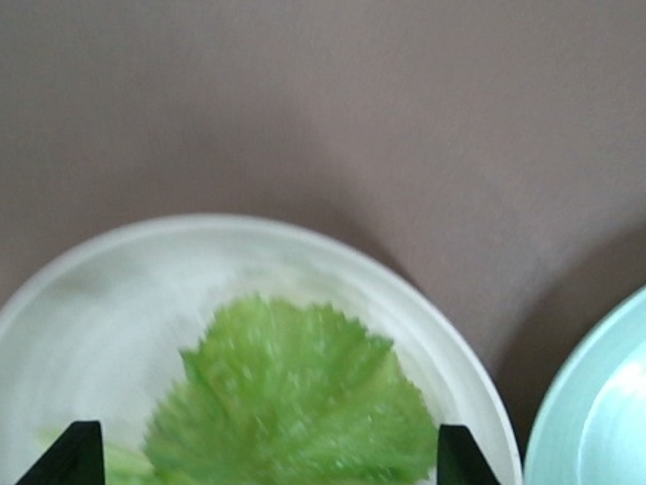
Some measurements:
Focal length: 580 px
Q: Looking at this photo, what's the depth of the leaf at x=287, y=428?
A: It's roughly 21.7 centimeters from the lens.
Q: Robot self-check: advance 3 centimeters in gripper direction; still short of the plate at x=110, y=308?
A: Yes
